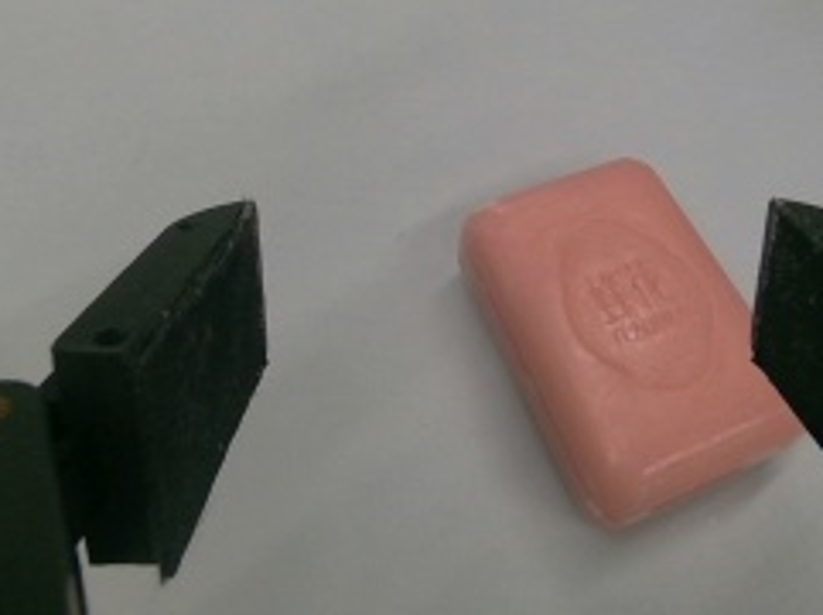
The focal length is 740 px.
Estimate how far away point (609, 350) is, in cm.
15.7
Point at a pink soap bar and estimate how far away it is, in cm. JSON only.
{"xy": [616, 312], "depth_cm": 16.2}
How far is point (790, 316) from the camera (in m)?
0.091
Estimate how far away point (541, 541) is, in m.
0.163
